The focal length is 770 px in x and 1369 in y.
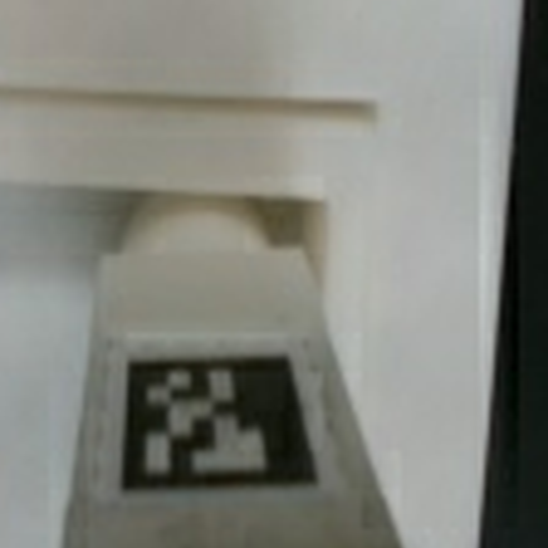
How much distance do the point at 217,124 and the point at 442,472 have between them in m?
0.049

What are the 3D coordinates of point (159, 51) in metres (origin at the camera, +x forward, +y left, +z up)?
(0.115, 0.017, 0.019)

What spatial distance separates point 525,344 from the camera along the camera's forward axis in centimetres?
15.9

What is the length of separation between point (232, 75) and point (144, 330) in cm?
3.5

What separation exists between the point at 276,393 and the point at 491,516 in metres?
0.093

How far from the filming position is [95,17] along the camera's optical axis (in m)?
0.113

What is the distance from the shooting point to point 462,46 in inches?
4.75

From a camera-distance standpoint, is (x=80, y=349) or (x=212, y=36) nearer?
(x=212, y=36)

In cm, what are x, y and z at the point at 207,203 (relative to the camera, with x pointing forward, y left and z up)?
(12.5, 1.1, 0.6)

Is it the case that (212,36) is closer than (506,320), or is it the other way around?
(212,36)

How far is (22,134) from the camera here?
114 mm

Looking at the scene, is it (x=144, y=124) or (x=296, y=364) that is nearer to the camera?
(x=296, y=364)

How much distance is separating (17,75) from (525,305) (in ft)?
0.327

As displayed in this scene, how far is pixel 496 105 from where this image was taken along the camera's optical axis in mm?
123

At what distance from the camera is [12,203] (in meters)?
0.141

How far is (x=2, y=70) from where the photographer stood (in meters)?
0.113

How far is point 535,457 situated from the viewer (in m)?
0.163

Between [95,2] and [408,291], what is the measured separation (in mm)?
54

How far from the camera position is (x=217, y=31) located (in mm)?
116

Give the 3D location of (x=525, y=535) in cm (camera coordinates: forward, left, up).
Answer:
(16.5, -5.1, -3.0)

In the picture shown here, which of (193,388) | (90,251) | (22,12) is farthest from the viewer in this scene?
(90,251)

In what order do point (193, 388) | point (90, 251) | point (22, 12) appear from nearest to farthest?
point (193, 388)
point (22, 12)
point (90, 251)

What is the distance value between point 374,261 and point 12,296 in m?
0.068
